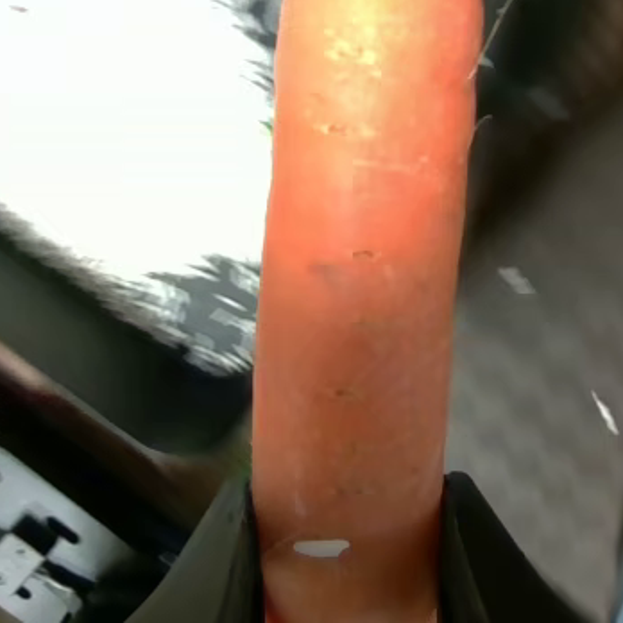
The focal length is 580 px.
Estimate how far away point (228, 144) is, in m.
0.191
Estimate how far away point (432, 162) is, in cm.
7.1
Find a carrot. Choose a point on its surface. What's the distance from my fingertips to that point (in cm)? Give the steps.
Where the fingertips would meet: at (350, 507), depth ≈ 9.5 cm
Carrot: at (362, 264), depth ≈ 7.0 cm
Forward = object depth − fingertip depth = 7.0 − 9.5 = -2.5 cm
Right of the fingertips ≈ 0.2 cm
Down from the fingertips ≈ -3.8 cm
Total distance = √(forward² + right² + down²) = √((-2.5)² + 0.2² + (-3.8)²) = 4.6 cm
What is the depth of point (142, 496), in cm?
24.1
